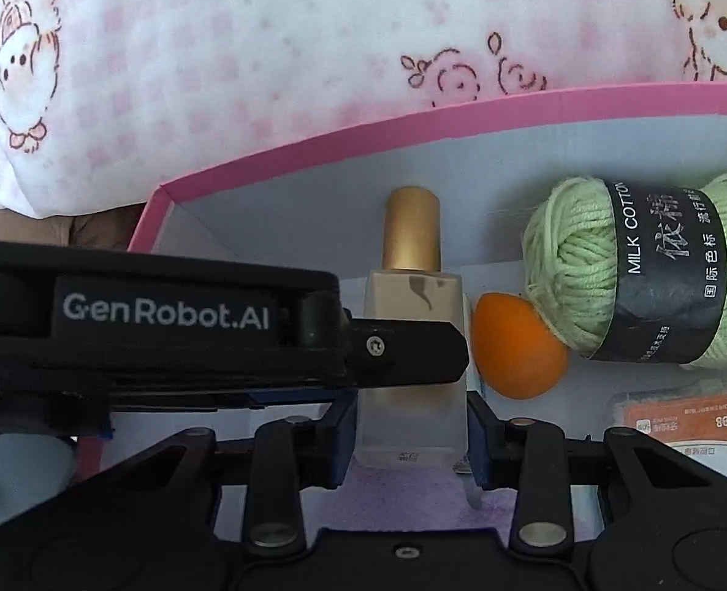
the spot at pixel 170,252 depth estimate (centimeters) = 21
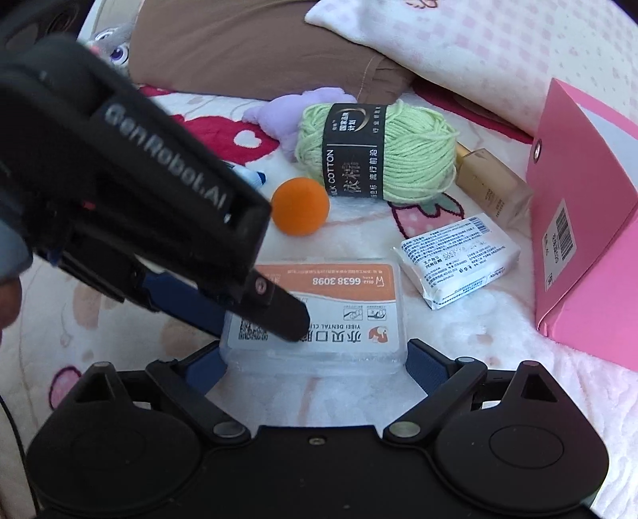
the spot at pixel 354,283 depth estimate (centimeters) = 13
